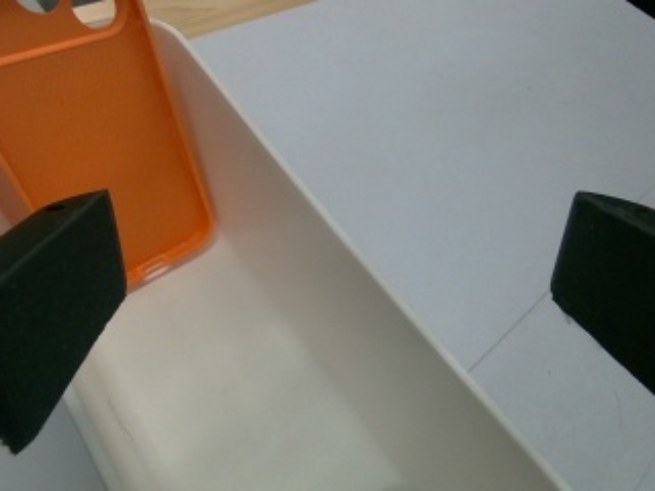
Operator: Looking at this photo, what's the depth of pixel column 410, row 179? No need to be exact.
Robot: 30 cm.
Operator: How far off is pixel column 70, row 318 from pixel column 269, row 221? No need to be exact.
Robot: 12 cm.
Operator: How long would a straight line from pixel column 410, row 179 to pixel column 117, row 158 be? No need to be exact.
Robot: 18 cm.
Operator: Who is nearer to the camera, pixel column 377, row 119 or pixel column 70, row 318?
Robot: Pixel column 70, row 318.
